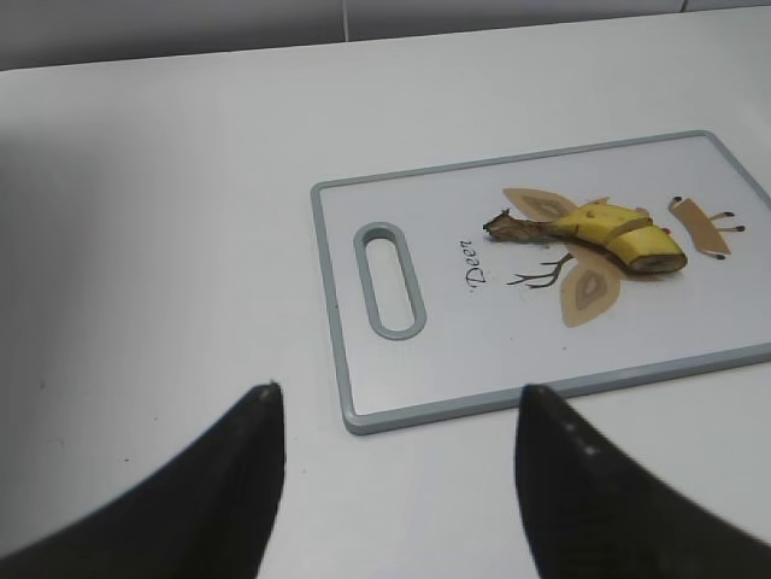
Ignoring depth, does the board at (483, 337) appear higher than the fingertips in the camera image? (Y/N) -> Y
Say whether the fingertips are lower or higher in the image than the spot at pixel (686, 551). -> higher
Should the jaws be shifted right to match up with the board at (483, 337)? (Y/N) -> Y
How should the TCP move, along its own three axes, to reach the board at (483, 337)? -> 2.4 inches to the right, 4.3 inches down, 10.2 inches forward
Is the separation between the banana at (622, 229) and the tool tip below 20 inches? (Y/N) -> Y
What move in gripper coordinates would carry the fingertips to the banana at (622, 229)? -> 6.4 inches to the right, 1.9 inches down, 12.2 inches forward
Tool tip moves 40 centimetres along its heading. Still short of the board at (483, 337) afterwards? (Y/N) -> N
